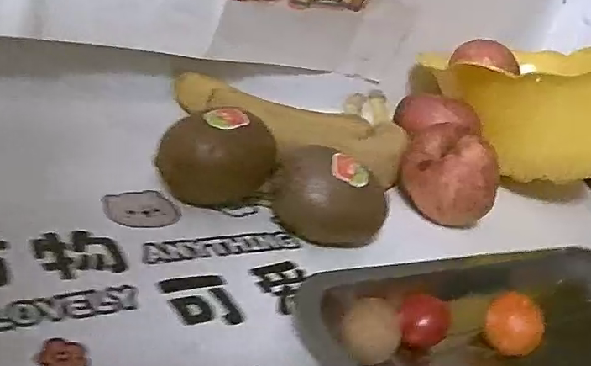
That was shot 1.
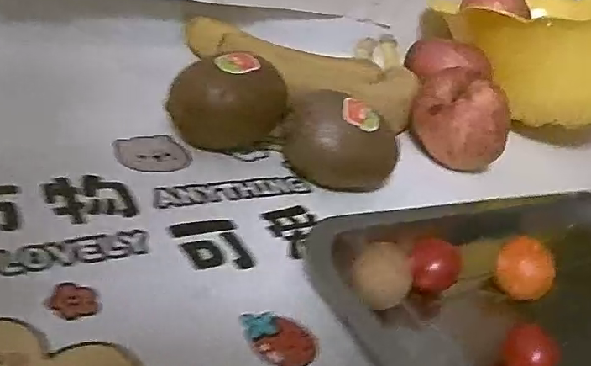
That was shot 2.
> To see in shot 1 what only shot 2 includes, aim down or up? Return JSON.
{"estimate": "down"}
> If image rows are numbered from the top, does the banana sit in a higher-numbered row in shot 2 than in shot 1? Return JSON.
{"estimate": "no"}
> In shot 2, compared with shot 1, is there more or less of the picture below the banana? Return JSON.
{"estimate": "more"}
